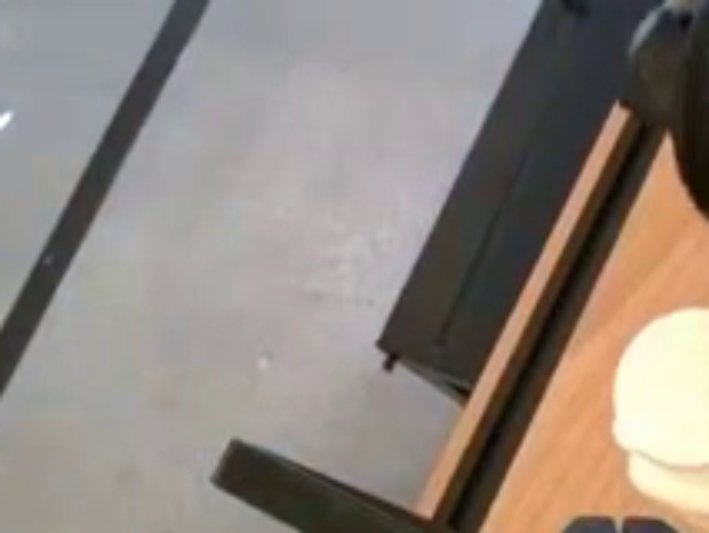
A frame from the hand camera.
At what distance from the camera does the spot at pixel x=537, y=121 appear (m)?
about 0.802 metres
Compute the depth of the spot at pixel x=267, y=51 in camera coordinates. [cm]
about 168.5 centimetres
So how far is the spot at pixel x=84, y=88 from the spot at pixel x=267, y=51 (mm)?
about 349 millimetres
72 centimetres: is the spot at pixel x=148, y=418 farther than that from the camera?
yes
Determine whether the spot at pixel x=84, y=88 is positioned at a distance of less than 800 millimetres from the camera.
no
